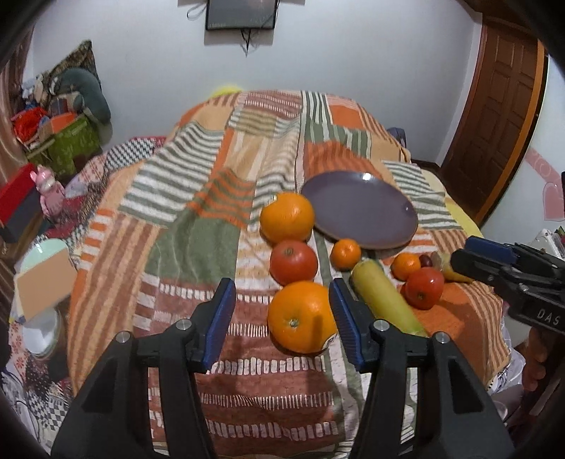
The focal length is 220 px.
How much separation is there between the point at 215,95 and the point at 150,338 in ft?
4.790

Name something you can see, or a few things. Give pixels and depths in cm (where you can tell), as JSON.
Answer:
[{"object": "wooden door", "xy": [494, 116]}, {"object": "purple plate", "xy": [360, 208], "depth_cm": 33.2}, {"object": "yellow-green squash", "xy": [385, 298], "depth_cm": 18.5}, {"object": "green bin", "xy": [72, 141]}, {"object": "small mandarin", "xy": [345, 252], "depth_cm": 23.8}, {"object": "pink toy", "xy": [49, 192]}]

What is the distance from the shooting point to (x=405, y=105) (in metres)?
1.399

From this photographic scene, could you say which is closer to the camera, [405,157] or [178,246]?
[178,246]

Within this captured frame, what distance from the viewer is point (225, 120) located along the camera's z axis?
0.488 meters

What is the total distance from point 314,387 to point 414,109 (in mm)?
2063

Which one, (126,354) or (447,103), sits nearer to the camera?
(126,354)

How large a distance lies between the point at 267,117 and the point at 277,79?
0.909 meters

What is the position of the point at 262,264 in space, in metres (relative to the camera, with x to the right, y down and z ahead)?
(-0.023, 0.041, 0.239)

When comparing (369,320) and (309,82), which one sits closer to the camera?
(369,320)

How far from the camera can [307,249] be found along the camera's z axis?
0.220 m

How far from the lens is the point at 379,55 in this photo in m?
1.074

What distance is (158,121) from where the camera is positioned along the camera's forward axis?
45.88 inches

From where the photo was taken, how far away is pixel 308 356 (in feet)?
0.543

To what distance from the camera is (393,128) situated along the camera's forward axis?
1384 millimetres

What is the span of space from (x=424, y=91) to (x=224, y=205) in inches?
78.25

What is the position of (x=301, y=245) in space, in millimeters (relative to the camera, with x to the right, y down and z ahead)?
(19, 18, 222)

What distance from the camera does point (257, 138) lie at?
48.1cm
